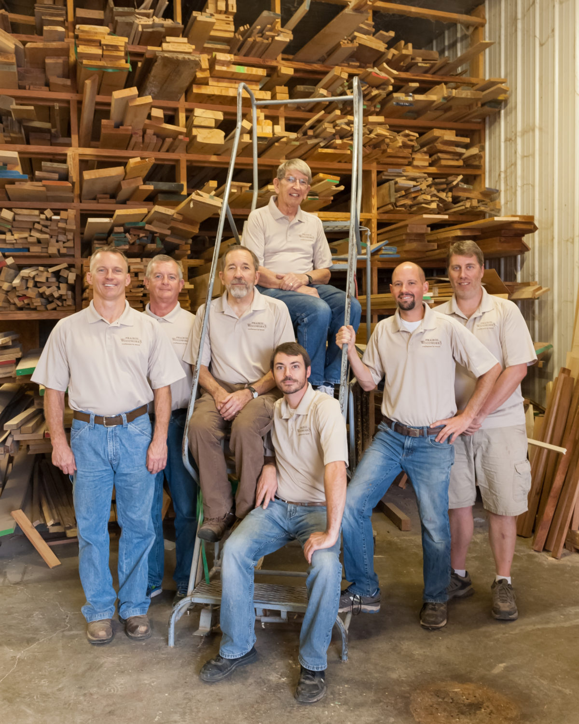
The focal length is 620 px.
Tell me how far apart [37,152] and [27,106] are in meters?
0.40

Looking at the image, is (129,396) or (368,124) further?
(368,124)

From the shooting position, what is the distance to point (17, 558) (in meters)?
4.51

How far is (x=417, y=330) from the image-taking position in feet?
11.2

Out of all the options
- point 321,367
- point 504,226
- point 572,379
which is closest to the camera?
point 321,367

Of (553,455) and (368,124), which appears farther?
(368,124)

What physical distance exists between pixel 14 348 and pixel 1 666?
91.6 inches

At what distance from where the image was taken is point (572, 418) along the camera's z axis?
461cm

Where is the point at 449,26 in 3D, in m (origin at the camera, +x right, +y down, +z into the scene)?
(1.83, -3.81, 7.11)

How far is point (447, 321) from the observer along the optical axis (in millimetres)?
3432

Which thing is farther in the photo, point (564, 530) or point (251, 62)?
point (251, 62)

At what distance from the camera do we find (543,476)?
475 centimetres

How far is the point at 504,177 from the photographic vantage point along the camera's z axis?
21.1ft

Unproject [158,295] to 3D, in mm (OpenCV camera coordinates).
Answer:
(-772, -394, 3682)

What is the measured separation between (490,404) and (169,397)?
5.84ft

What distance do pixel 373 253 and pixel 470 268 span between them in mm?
2661

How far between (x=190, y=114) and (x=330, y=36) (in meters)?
1.58

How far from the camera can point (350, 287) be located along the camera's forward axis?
11.3 ft

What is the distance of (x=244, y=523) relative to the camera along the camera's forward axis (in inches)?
121

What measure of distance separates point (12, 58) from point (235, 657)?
469 centimetres

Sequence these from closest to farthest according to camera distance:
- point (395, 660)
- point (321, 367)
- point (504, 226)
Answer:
1. point (395, 660)
2. point (321, 367)
3. point (504, 226)

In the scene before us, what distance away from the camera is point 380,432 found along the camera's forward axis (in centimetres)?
357

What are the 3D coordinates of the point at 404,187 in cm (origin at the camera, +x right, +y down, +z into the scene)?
(115, -175, 627)
